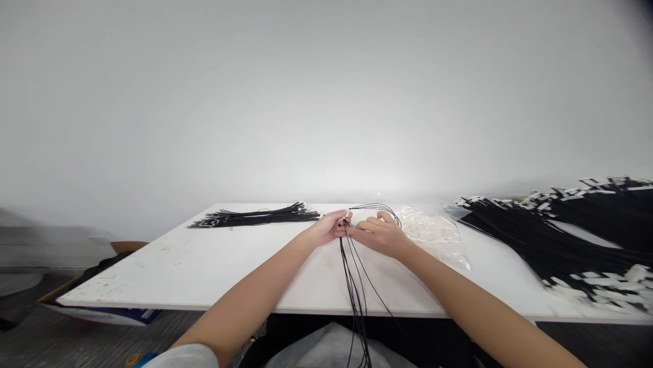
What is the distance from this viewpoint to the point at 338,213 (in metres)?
0.370

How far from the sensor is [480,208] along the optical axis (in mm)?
492

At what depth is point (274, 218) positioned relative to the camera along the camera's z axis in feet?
1.710

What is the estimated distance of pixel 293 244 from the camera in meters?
0.320

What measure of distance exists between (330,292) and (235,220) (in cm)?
39.6

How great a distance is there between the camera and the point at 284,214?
0.540m

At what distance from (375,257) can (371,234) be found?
0.376ft

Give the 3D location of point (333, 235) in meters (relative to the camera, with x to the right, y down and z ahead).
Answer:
(0.002, 0.160, 0.366)

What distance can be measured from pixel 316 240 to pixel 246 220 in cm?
29.9

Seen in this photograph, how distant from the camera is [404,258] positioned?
28.3 centimetres

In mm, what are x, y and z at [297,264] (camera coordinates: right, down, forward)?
(-68, 213, 313)

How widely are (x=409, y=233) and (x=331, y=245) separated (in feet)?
0.658

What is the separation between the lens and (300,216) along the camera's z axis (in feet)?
1.720

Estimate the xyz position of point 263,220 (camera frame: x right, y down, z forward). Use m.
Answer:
(-0.223, 0.160, 0.513)

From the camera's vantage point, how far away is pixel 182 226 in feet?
1.629

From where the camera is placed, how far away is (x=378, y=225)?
311 mm
